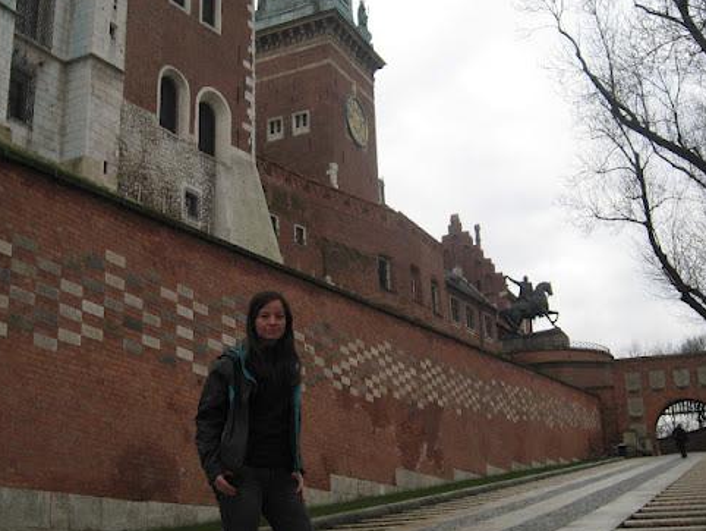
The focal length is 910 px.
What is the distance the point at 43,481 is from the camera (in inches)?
408

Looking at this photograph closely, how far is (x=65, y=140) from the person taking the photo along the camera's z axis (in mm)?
22338

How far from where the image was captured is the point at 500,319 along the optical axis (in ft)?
190

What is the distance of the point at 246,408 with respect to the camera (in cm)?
429

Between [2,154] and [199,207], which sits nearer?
[2,154]

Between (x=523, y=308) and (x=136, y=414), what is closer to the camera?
(x=136, y=414)

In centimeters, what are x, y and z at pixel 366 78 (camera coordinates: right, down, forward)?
(78, -1053, 5133)

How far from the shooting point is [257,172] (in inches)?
1120

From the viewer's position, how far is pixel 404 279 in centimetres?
3947

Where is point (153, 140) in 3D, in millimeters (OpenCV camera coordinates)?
(-5373, -3366, 24213)

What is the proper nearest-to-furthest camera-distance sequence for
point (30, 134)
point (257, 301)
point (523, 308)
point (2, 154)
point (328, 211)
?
point (257, 301), point (2, 154), point (30, 134), point (328, 211), point (523, 308)

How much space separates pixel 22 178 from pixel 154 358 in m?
3.15

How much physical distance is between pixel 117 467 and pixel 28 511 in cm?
162

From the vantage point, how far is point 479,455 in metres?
24.2

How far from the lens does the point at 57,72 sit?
22691 mm

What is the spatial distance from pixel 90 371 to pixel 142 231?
2401 mm

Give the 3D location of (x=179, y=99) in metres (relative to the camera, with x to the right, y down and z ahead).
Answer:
(-4.92, -4.71, 25.57)

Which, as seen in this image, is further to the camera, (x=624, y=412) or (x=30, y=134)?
(x=624, y=412)

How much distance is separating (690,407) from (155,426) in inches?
1667

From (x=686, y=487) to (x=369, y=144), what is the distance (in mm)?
36234

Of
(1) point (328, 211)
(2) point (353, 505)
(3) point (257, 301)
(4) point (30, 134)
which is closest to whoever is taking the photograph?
(3) point (257, 301)

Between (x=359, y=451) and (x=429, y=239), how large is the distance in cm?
2599

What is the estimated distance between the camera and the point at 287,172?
33284 mm
